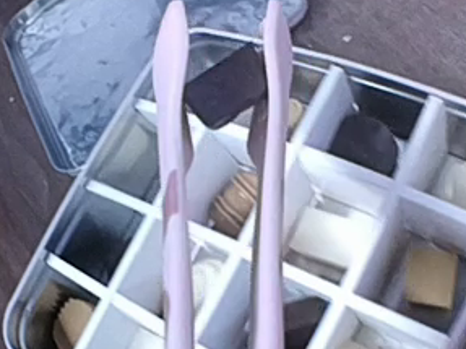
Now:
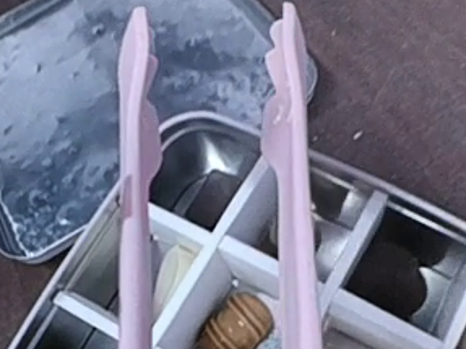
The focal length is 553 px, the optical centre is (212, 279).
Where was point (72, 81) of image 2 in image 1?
[111, 32]
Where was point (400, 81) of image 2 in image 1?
out of view
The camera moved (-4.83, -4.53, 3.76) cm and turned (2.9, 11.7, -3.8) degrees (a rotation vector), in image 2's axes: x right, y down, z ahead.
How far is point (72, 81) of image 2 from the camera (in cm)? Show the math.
Match in image 1: (111, 32)
Lens distortion: too large to triangulate
Depth ≈ 30.4 cm
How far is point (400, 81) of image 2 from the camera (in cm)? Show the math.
Match in image 1: out of view, so can't triangulate
Depth ≈ 26.7 cm
